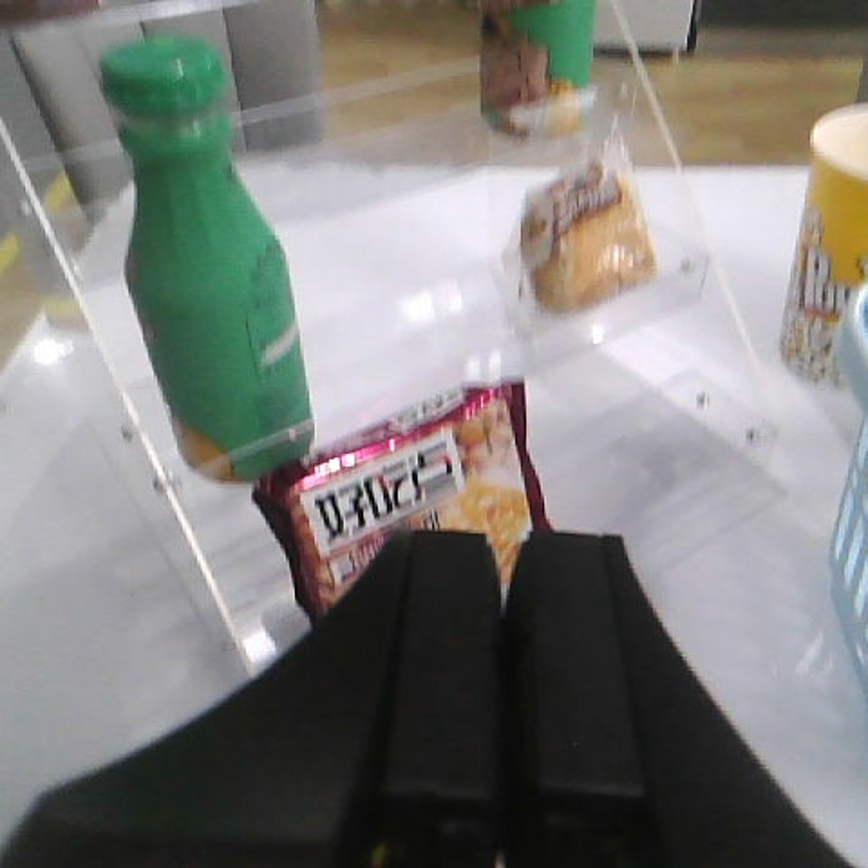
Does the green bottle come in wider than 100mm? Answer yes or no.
no
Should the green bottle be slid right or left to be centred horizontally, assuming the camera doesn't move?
right
